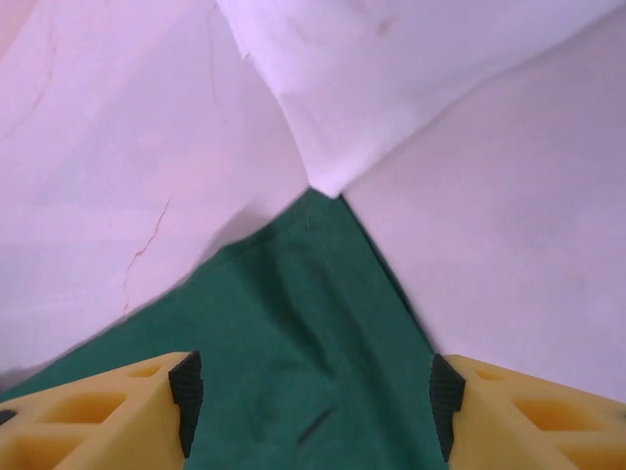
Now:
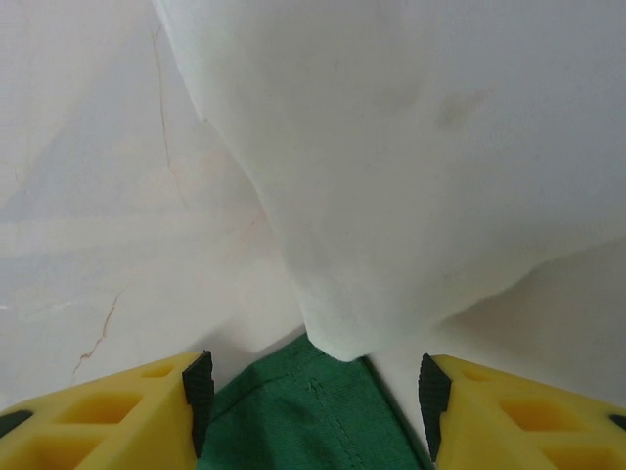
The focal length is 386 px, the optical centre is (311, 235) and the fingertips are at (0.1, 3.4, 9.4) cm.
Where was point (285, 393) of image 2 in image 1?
[293, 237]
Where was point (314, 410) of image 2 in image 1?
[312, 244]
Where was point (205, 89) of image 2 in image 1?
[249, 34]
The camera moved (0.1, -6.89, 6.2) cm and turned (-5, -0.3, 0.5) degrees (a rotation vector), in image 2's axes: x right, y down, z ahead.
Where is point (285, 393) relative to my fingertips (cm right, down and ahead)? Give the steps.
In image 1: (293, 237)
Lens distortion: small
Without the rotation = (293, 237) rotated by (5, 0.3, -0.5) degrees = (295, 203)
Parallax in y = 203 - 393 = -190 px
Pixels from centre = 203 - 235 = -32 px
Depth = (focal length · move down - pixels from centre · move ahead) / parallax = (386 · (-6.89) - (-32) · 6.2) / (-190) = (-2659.54 - (-198.4)) / (-190) = -2461.14 / (-190) = 13.0 cm
Right of the camera = (x - centre x) · depth / focal length = (285 - 311) · 13.0 / 386 = -0.9 cm
Down from the camera = (y - centre y) · depth / focal length = (393 - 235) · 13.0 / 386 = 5.3 cm
From the fingertips = (right, down, depth) - fingertips = (-0.9, 5.3, 13.0) - (0.1, 3.4, 9.4) = (-1.0, 1.9, 3.6) cm
Would the fingertips close on that exact spot? no
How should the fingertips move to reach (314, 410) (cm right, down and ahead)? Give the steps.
In image 1: (312, 244)
Lens distortion: small
Without the rotation = (312, 244) rotated by (5, 0.3, -0.5) degrees = (314, 210)
Parallax in y = 210 - 410 = -200 px
Pixels from centre = 210 - 235 = -25 px
Depth = (focal length · move down - pixels from centre · move ahead) / parallax = (386 · (-6.89) - (-25) · 6.2) / (-200) = (-2659.54 - (-155)) / (-200) = -2504.54 / (-200) = 12.5 cm
Right of the camera = (x - centre x) · depth / focal length = (314 - 311) · 12.5 / 386 = 0.1 cm
Down from the camera = (y - centre y) · depth / focal length = (410 - 235) · 12.5 / 386 = 5.7 cm
From the fingertips = (right, down, depth) - fingertips = (0.1, 5.7, 12.5) - (0.1, 3.4, 9.4) = (0.0, 2.3, 3.1) cm
Would the fingertips close on that exact spot? no
